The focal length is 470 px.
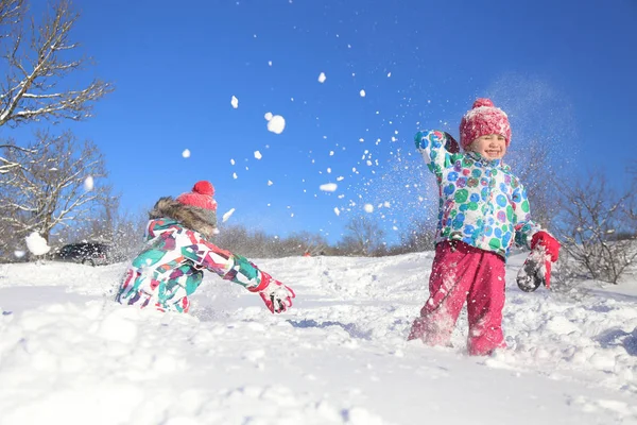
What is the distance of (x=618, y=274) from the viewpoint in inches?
310

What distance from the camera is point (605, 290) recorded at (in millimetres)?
7301

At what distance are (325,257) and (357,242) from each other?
2630cm

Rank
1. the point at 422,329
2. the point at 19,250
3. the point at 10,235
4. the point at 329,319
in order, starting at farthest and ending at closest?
the point at 19,250
the point at 10,235
the point at 329,319
the point at 422,329

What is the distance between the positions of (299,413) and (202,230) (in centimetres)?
243

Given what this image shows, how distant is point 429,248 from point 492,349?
17288 mm

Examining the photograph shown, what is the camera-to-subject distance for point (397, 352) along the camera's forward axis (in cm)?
188

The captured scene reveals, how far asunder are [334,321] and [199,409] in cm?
360

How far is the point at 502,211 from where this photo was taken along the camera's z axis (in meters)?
3.05

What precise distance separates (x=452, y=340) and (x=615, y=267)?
20.1 ft

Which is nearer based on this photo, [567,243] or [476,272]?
[476,272]

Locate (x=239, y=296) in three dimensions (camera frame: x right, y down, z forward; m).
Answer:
(-1.18, 1.26, 7.03)

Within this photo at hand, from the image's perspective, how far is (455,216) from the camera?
3.01m

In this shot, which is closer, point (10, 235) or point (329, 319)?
point (329, 319)

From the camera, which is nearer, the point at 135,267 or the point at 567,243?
the point at 135,267

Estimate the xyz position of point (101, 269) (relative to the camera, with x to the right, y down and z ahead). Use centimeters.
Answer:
(-710, 186, 1541)

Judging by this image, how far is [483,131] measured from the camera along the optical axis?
3242mm

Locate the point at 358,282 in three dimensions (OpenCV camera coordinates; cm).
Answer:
(90, 158, 1071)

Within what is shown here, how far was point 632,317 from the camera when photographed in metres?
4.74

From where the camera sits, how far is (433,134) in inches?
124

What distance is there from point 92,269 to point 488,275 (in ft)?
50.2

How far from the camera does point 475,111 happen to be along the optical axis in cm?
334

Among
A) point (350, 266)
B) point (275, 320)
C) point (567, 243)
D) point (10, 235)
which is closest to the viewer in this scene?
point (275, 320)
